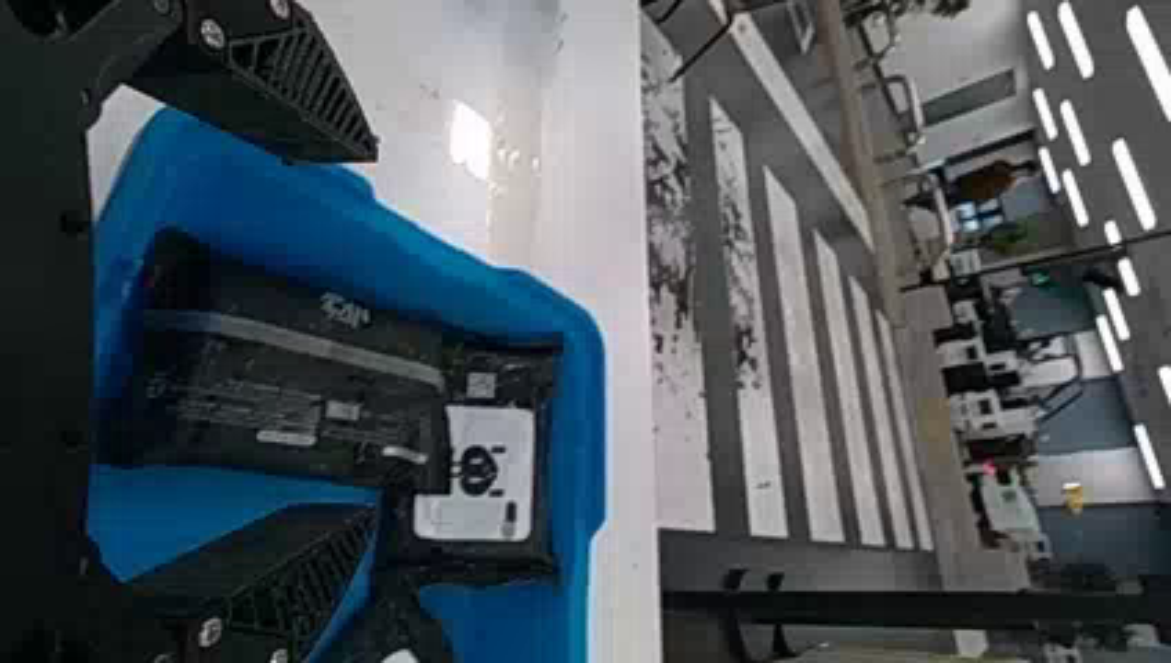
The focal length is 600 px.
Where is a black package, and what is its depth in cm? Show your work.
Pixel: (285, 382)
Edges: (134, 346), (439, 374)
Size in the image = √((439 - 134)² + (374 - 346)²) = 306 px
True size ≈ 12.7 cm
Distance = focal length × true size / size in the image = 600 × 12.7 / 306 = 24.9 cm
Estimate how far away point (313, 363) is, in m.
0.259
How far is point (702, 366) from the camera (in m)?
2.384
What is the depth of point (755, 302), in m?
3.050
